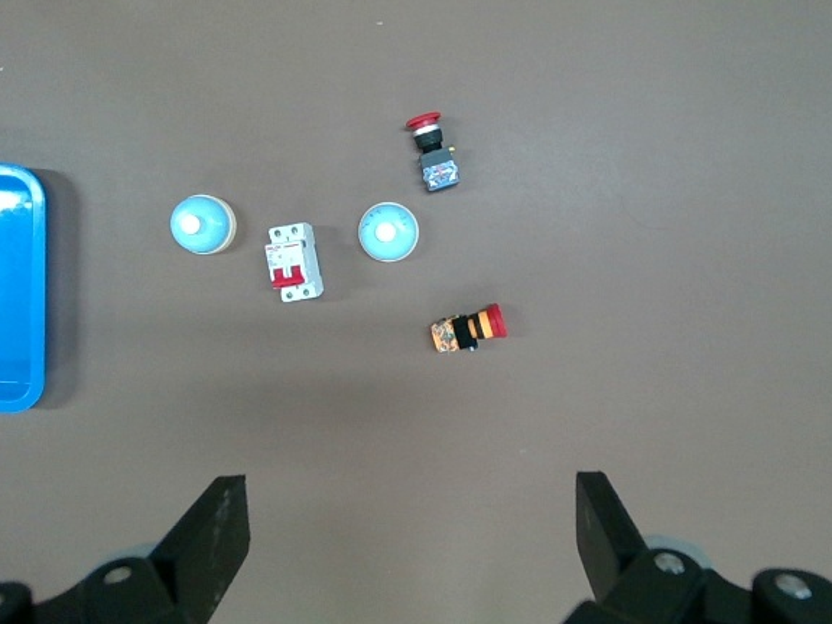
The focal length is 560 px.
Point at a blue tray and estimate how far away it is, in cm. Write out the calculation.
Location: (13, 191)
Edges: (14, 165), (14, 410)
Size in the image = 410 - 165 = 245 px
True size ~ 25.8 cm
Depth = focal length * true size / size in the image = 560 * 25.8 / 245 = 59.0 cm
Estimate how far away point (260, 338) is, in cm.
61.9
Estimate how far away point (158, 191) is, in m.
0.60
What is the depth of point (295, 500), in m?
0.64
